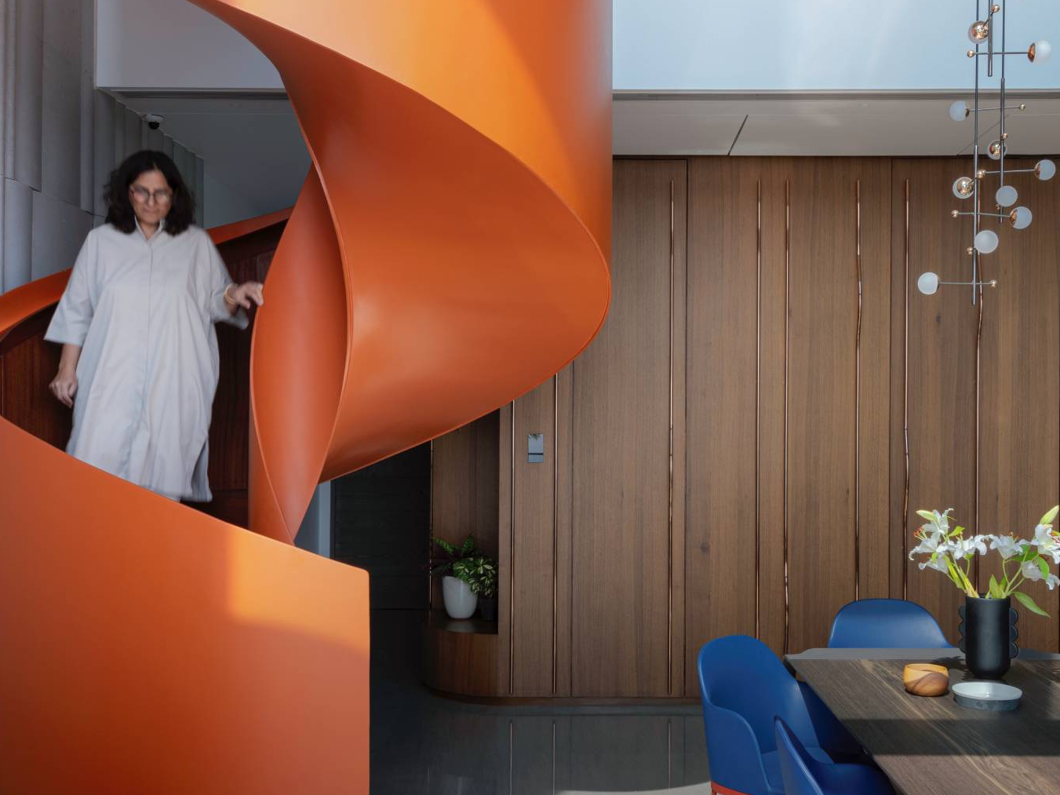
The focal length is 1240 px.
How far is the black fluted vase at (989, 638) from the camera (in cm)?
360.2
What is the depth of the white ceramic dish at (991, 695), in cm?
337.9
